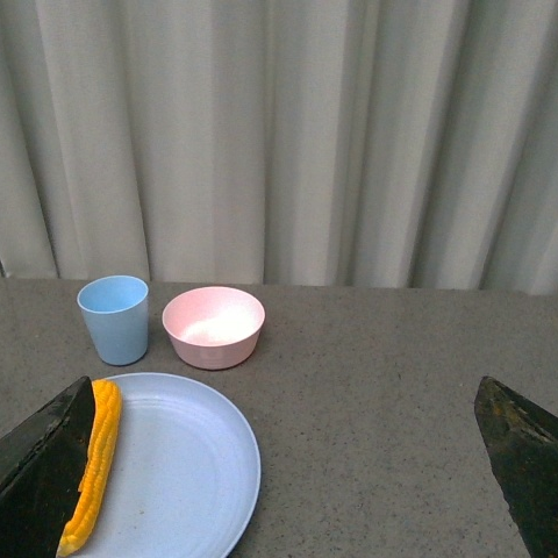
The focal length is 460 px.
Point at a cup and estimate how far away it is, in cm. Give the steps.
Pixel: (116, 343)
Endpoints: (112, 276), (112, 364)
Apparent size = 364 - 276 = 88 px
Real size ≈ 10.3 cm
Depth = focal length × real size / apparent size = 460 × 10.3 / 88 = 53.8 cm
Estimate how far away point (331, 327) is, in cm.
59.4
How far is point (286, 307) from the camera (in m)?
0.636
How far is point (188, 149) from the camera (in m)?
0.591
